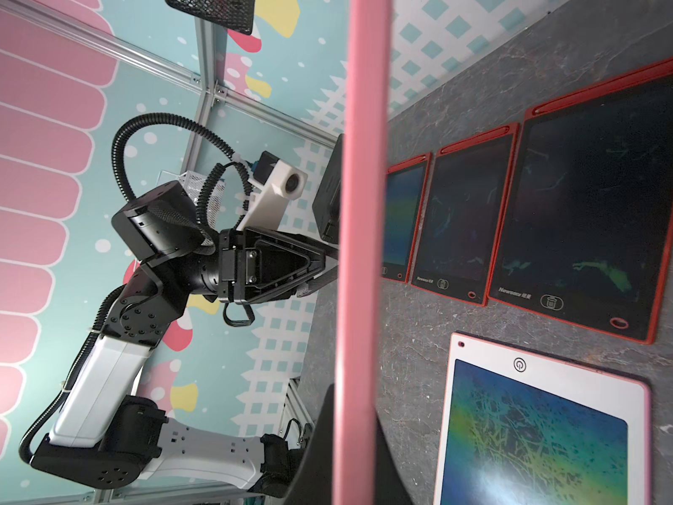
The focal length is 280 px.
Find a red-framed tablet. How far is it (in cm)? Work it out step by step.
Pixel: (473, 163)
Endpoints: (447, 296), (478, 134)
Size in pixels = √((478 - 447)² + (296 - 134)²) = 165 px
True size ≈ 22.5 cm
Distance from the camera = focal length · true size / size in pixels = 280 · 22.5 / 165 = 38.2 cm
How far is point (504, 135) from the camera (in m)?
0.370
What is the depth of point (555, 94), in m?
0.324
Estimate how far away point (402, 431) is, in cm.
42.1
